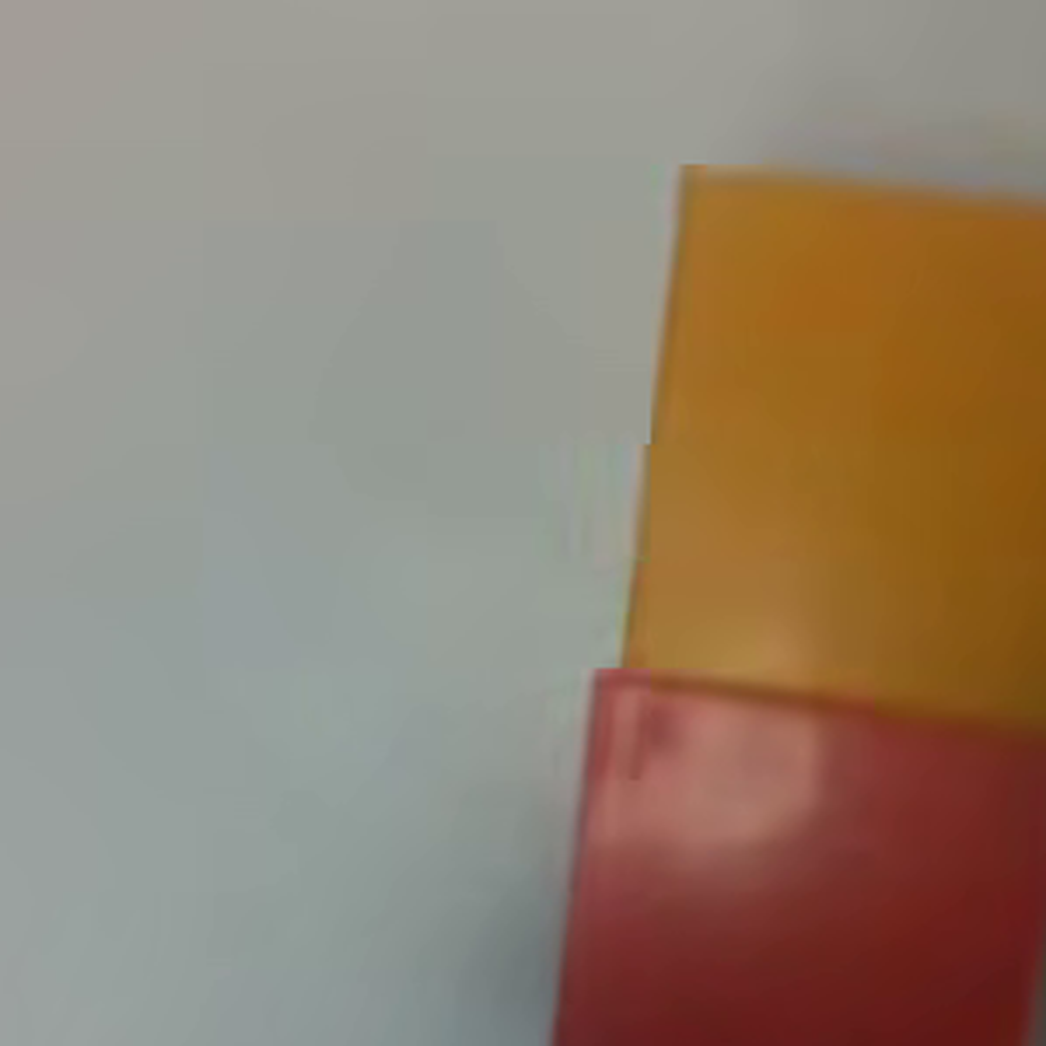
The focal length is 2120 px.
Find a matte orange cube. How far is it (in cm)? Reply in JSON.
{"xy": [911, 383], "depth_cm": 17.1}
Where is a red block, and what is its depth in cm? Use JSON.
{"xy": [809, 879], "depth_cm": 17.3}
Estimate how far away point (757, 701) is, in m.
0.17
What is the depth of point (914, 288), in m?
0.17
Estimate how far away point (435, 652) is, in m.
0.23
